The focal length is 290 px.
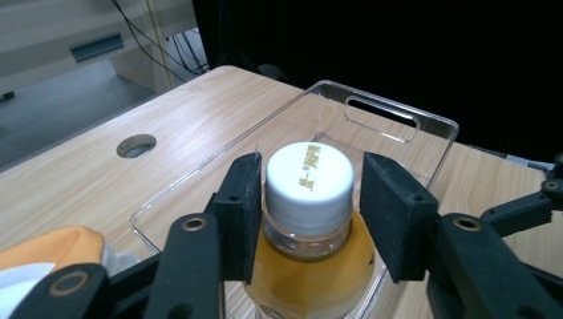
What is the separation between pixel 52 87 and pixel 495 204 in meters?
2.23

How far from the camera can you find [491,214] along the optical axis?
0.577 feet

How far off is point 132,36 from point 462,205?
1.50 meters

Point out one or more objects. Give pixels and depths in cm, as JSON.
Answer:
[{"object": "bottle", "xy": [308, 219], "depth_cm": 8.5}]

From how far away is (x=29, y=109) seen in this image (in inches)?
61.19

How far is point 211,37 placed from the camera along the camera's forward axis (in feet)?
4.45

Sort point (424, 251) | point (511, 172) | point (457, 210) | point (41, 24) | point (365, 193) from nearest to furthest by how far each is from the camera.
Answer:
point (424, 251)
point (365, 193)
point (457, 210)
point (511, 172)
point (41, 24)

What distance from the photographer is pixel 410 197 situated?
0.07m

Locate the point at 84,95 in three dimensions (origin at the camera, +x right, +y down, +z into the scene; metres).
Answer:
(-1.158, -0.379, 1.674)

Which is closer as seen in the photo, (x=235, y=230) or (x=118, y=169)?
(x=235, y=230)

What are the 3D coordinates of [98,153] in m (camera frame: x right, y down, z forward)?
(-0.235, -0.008, 0.367)

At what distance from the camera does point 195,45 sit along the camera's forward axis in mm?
1733

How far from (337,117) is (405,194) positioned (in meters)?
0.35

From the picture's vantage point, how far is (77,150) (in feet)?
1.21

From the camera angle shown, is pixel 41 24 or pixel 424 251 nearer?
pixel 424 251

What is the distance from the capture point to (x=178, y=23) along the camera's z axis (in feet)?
4.89

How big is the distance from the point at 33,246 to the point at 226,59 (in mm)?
1343

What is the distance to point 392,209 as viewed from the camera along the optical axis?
78 mm
